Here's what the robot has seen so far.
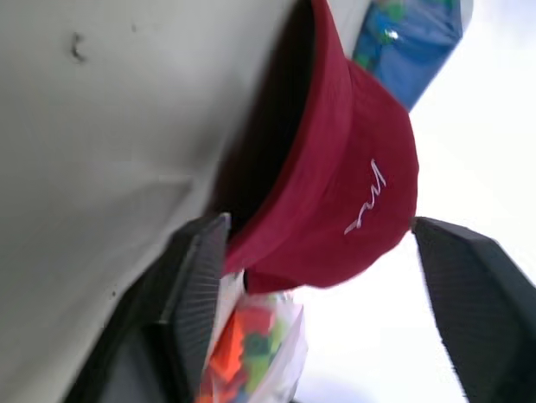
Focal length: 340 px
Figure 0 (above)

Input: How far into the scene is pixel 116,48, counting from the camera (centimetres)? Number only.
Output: 6.3
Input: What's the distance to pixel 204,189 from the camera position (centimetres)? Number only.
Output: 12.1
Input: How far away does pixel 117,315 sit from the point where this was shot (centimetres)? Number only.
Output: 6.0
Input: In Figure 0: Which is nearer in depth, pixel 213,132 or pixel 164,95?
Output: pixel 164,95
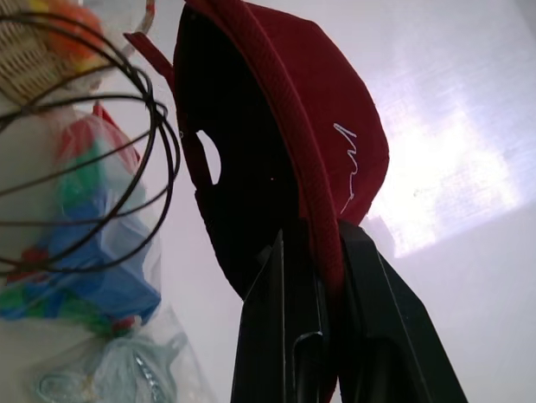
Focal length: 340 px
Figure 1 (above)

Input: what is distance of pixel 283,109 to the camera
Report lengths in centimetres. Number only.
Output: 7.4
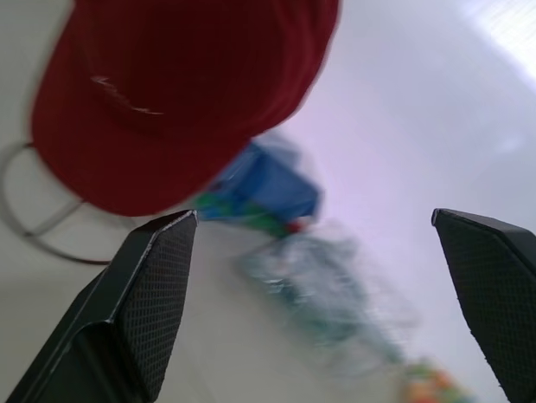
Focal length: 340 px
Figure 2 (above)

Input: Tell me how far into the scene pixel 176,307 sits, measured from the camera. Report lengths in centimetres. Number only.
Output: 8.4
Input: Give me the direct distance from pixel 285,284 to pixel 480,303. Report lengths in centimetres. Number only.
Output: 34.5
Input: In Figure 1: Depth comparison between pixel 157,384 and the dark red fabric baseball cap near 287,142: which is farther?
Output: pixel 157,384
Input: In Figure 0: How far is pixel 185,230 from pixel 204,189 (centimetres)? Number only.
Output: 4.1
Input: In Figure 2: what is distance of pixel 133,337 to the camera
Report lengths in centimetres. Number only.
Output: 6.2
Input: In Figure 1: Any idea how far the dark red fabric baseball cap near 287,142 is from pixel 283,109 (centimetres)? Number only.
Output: 0.7
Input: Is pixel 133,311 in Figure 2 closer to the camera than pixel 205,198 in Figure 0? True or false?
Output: true
